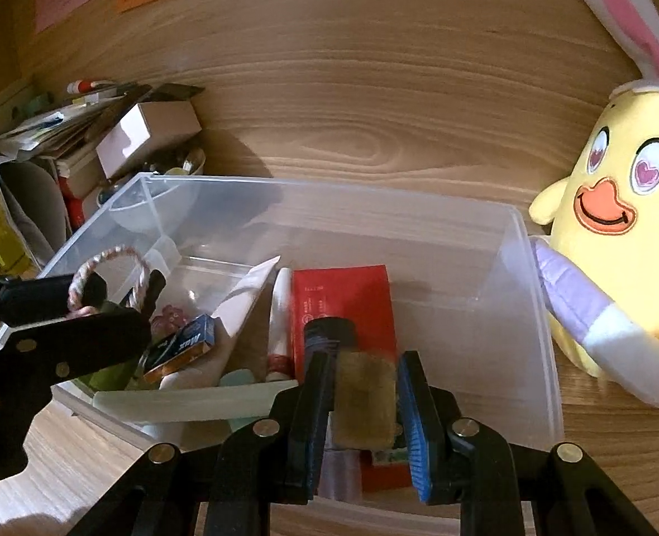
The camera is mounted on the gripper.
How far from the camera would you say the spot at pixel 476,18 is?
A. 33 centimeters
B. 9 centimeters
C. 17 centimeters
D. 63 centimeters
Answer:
C. 17 centimeters
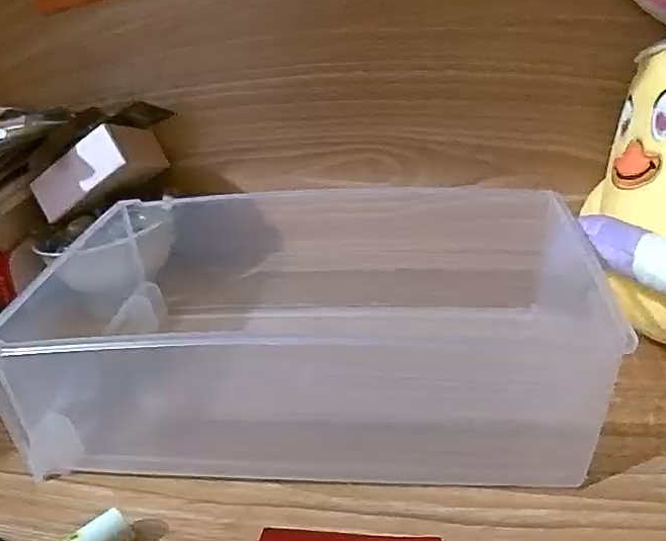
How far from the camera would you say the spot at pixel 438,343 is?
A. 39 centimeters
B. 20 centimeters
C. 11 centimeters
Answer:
B. 20 centimeters
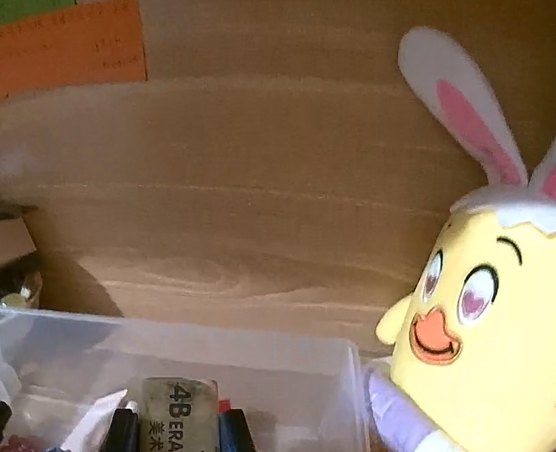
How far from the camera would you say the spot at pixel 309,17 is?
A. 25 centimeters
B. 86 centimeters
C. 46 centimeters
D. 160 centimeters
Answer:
A. 25 centimeters
